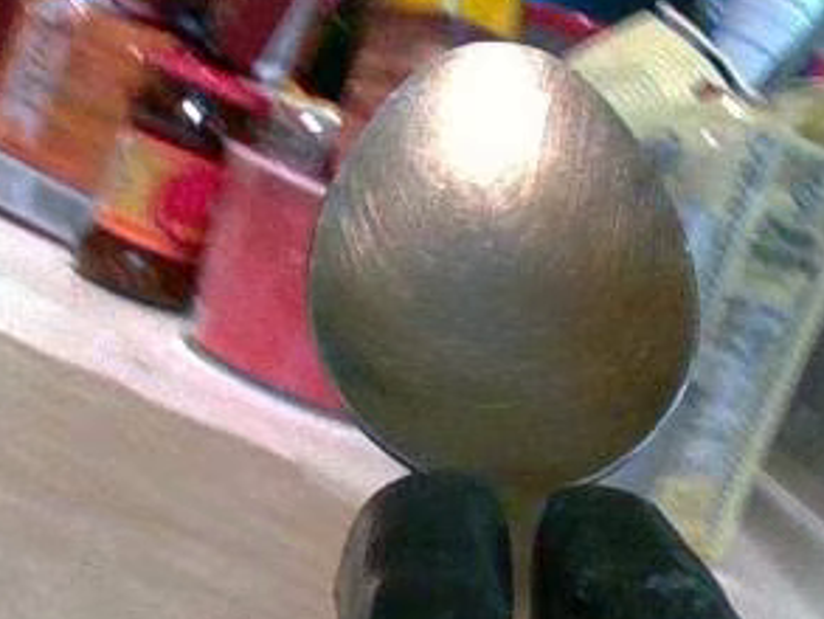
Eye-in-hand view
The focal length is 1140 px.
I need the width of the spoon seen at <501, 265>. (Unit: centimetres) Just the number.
5
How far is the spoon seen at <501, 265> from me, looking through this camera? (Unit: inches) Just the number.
5
